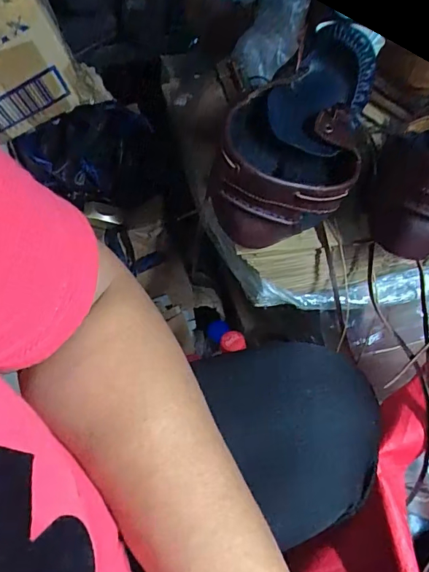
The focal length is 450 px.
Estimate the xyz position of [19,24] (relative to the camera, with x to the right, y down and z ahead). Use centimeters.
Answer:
(-17.1, -22.9, 39.6)

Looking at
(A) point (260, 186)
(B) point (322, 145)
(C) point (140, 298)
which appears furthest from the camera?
(B) point (322, 145)

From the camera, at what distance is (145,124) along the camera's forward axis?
548 mm

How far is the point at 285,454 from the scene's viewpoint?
38.0 centimetres

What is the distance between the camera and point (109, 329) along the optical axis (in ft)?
0.791

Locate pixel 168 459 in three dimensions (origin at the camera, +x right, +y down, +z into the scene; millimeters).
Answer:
(-22, 83, 216)

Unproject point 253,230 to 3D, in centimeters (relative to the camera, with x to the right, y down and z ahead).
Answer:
(3.4, -4.9, 39.4)

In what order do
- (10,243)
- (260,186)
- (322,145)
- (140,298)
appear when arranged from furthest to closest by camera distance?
(322,145), (260,186), (140,298), (10,243)

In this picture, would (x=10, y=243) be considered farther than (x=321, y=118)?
No

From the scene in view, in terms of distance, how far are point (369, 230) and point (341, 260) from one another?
0.038m

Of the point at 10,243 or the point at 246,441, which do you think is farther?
the point at 246,441

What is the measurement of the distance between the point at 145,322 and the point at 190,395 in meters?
0.047

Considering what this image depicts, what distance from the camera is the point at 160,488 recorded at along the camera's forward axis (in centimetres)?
21.2

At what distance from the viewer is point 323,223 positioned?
0.405 metres

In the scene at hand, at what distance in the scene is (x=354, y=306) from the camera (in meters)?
0.424

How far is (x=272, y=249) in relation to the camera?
16.27 inches

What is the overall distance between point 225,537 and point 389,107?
0.496 m

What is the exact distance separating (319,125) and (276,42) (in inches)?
7.36

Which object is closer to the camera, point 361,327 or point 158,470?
point 158,470

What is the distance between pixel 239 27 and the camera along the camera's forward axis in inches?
23.17

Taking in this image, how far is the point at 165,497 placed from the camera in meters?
0.211

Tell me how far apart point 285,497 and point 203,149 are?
363mm

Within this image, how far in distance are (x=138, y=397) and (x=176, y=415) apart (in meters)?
0.021
